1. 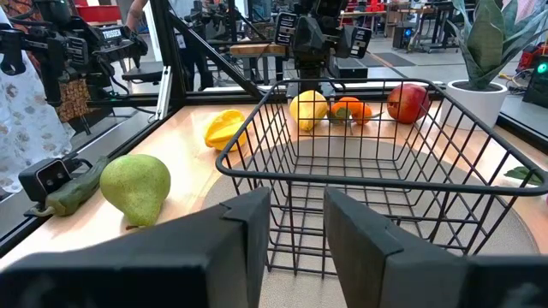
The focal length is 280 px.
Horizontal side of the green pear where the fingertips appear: right
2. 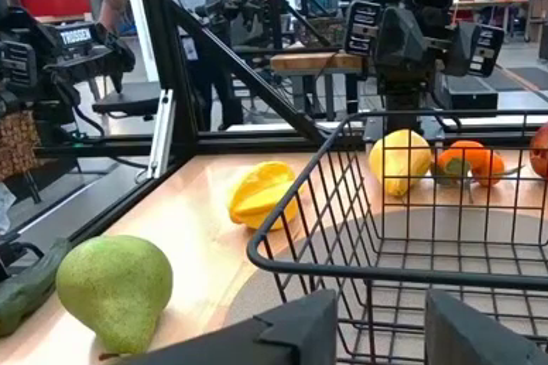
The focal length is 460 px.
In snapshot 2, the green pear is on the left.
